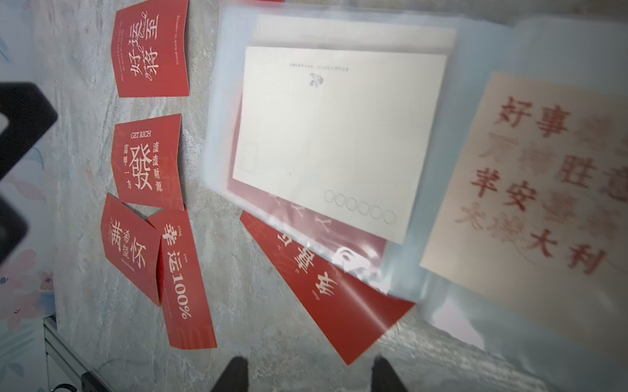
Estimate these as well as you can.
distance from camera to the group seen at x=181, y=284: 13.4 in
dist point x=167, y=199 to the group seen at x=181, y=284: 3.4 in
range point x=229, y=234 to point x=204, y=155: 2.9 in
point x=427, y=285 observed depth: 6.8 in
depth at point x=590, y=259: 5.3 in
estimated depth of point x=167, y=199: 13.3 in
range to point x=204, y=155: 11.7 in
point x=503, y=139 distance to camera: 5.7 in
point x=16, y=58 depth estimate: 22.5 in
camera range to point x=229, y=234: 11.6 in
